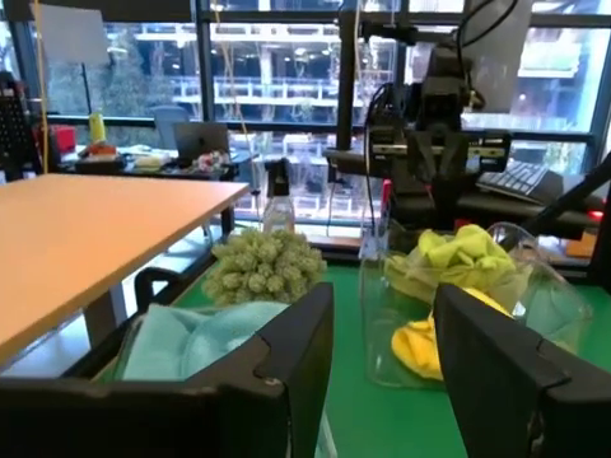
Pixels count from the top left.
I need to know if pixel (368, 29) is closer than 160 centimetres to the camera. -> Yes
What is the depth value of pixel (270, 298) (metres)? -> 0.505 metres
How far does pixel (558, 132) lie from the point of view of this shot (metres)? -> 3.051 metres
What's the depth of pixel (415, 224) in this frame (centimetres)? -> 74.4 centimetres
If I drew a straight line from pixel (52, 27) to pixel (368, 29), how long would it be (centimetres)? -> 257.5 centimetres
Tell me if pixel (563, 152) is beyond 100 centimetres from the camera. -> Yes
